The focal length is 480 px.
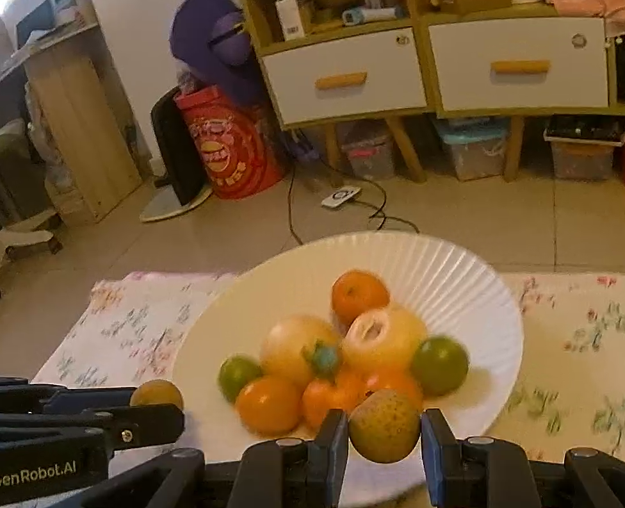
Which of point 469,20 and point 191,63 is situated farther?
point 191,63

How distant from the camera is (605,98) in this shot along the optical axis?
0.809m

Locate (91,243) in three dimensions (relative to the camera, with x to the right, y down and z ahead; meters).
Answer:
(-0.789, -0.057, 1.566)

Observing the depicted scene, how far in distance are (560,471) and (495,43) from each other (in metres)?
0.951

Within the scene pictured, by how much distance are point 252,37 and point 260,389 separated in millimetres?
1016

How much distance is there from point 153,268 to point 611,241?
3.569ft

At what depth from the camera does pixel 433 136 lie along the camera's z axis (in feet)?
3.737

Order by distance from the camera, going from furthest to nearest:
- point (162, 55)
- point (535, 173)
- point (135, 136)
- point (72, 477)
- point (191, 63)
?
point (135, 136) > point (162, 55) > point (191, 63) > point (535, 173) > point (72, 477)

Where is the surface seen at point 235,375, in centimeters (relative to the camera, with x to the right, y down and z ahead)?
(-4.5, 6.8, 26.5)

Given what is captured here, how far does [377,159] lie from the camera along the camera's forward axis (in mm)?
1178

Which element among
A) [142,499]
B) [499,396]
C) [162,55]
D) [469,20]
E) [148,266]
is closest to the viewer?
[142,499]

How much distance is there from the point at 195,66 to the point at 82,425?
117.4 centimetres

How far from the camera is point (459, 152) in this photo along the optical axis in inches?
41.63

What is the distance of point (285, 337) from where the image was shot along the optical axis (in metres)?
0.274

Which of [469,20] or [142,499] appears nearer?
[142,499]

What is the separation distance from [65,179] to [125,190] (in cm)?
26.6

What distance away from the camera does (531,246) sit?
2.736 ft

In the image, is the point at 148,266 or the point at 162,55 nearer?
the point at 148,266

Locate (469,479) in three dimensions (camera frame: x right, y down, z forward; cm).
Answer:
(3.2, 4.7, 8.7)

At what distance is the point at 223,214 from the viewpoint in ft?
4.429

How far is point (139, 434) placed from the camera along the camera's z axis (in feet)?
0.560

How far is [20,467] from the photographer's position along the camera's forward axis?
0.109 meters

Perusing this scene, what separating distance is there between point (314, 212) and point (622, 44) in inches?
31.70
